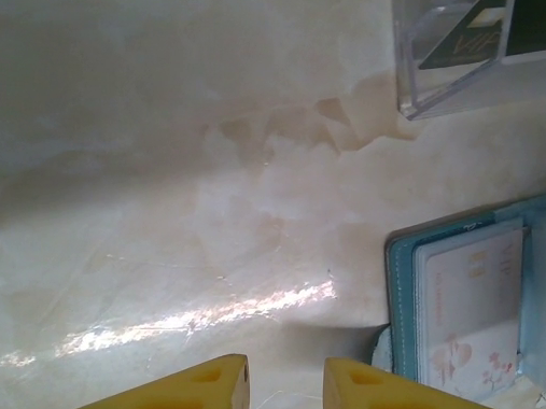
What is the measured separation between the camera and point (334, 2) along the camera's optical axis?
14.8 centimetres

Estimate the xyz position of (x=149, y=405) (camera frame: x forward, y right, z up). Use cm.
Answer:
(6.9, -2.0, -3.3)

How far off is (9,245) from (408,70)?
0.496ft

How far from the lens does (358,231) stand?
6.77 inches

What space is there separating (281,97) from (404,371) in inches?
5.26

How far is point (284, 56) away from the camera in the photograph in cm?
14.6

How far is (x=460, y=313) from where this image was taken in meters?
0.189

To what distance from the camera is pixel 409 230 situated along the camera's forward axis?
0.181m

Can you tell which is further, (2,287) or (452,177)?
(452,177)

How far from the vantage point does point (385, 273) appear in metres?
0.181

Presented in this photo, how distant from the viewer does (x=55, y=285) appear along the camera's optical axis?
0.136 metres

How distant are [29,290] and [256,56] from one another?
0.105 meters

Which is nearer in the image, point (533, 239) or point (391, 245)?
point (391, 245)

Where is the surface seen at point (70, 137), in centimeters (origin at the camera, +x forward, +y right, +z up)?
(12.9, -6.1, 2.0)

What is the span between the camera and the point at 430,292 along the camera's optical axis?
7.08 inches

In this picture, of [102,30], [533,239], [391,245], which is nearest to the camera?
[102,30]

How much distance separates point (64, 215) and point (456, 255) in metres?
0.154

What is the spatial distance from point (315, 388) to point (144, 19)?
15.6 centimetres

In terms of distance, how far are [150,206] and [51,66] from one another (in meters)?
0.049

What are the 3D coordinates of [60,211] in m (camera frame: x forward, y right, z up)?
(0.132, -0.066, -0.002)

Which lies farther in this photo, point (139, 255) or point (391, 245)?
point (391, 245)

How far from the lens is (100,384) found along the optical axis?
0.148 meters

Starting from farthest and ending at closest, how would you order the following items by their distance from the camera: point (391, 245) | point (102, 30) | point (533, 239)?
point (533, 239)
point (391, 245)
point (102, 30)
